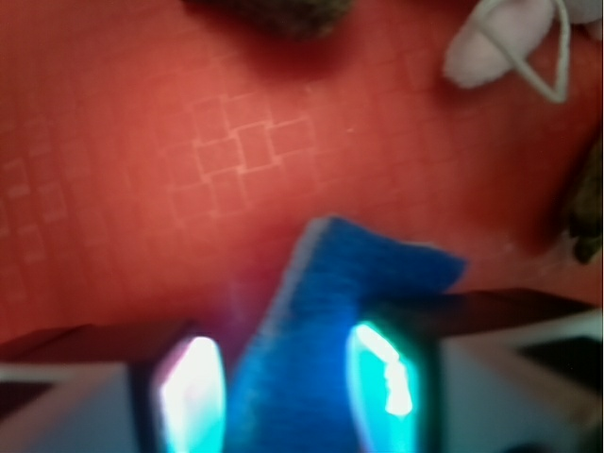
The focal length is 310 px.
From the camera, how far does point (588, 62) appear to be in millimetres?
76
